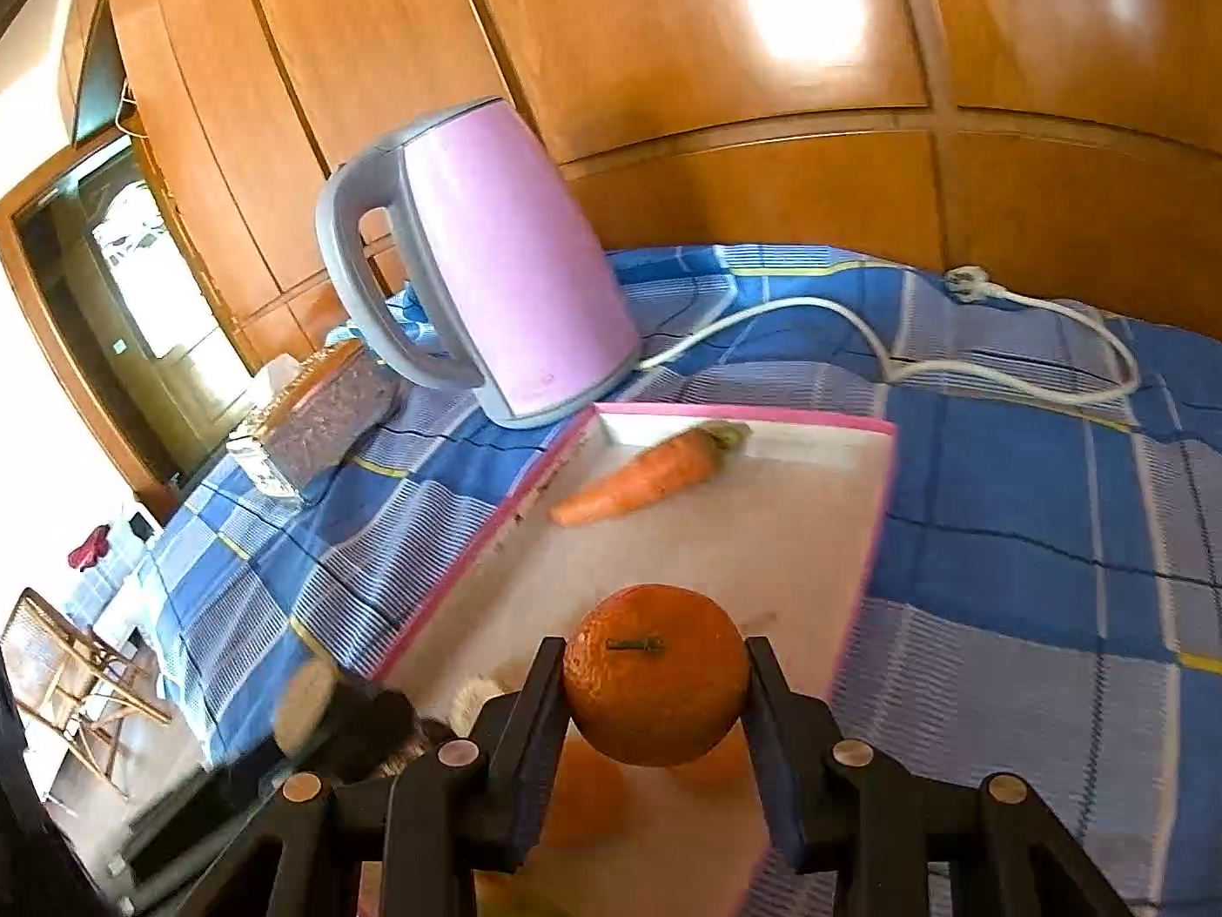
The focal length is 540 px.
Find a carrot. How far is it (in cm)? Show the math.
Position in the image: (687, 460)
Edge pixels: (553, 520), (747, 431)
Apparent size = √((747 - 553)² + (520 - 431)²) = 213 px
Actual size ≈ 11.8 cm
Distance from the camera = focal length · actual size / apparent size = 540 · 11.8 / 213 = 29.9 cm
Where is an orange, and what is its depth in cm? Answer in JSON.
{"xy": [657, 660], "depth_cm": 9.7}
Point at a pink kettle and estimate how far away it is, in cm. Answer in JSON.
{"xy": [513, 279], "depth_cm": 32.5}
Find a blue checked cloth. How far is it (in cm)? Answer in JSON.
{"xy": [1088, 652], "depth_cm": 16.5}
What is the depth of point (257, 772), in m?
0.12
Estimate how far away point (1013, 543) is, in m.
0.21
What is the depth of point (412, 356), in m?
0.32
